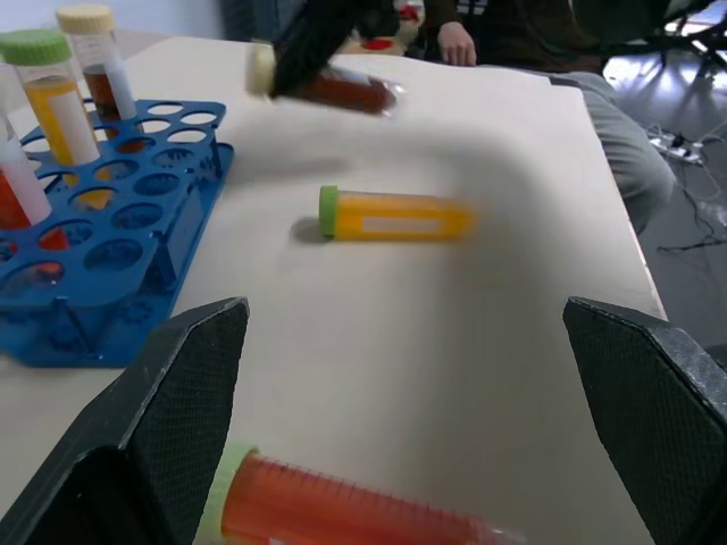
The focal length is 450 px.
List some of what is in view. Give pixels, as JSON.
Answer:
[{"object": "red tube", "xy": [341, 512]}]

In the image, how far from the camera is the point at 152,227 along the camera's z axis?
0.671 ft

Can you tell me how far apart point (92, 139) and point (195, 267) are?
0.301ft

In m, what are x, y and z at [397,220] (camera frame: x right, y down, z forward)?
(0.020, -0.031, 0.264)

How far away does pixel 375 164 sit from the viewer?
0.348m

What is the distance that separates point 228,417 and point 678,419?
0.257ft

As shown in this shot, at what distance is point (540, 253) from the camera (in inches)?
11.02

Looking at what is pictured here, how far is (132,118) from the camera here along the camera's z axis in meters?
0.288

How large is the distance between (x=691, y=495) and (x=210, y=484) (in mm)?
74

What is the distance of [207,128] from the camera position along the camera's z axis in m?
0.281

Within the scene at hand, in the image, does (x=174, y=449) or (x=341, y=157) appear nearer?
(x=174, y=449)

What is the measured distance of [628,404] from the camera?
0.245 feet

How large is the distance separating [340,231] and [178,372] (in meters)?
0.203

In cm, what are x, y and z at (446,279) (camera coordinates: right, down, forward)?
(4.9, 0.4, 26.0)

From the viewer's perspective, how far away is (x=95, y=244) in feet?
0.627

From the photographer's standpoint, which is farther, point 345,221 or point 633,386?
point 345,221

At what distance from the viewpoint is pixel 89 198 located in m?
0.222

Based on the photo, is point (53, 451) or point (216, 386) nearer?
point (53, 451)
